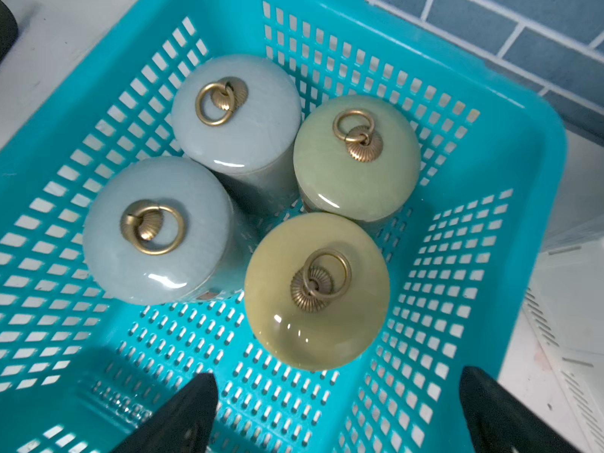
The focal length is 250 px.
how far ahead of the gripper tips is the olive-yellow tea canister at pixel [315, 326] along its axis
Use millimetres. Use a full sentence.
Depth-wise, along the approach, the olive-yellow tea canister at pixel [315, 326] lies in front of the fingers by 33 millimetres.

